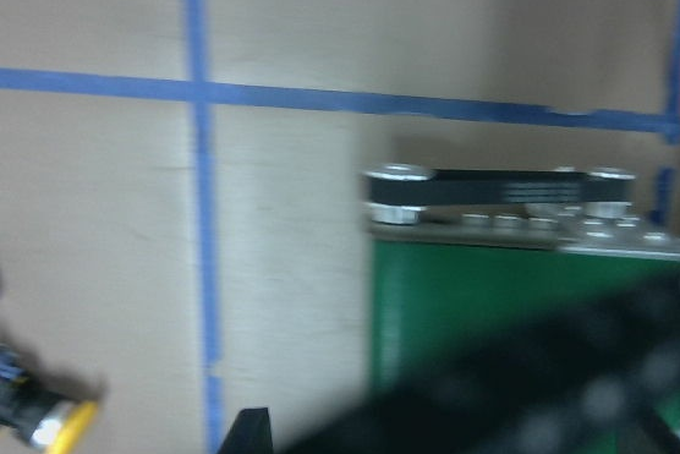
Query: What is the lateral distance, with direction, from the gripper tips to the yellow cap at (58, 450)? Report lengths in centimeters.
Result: left by 19.9cm
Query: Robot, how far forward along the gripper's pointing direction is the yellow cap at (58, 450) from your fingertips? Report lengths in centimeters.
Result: about 13.9cm
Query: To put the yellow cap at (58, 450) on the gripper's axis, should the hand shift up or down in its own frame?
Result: down
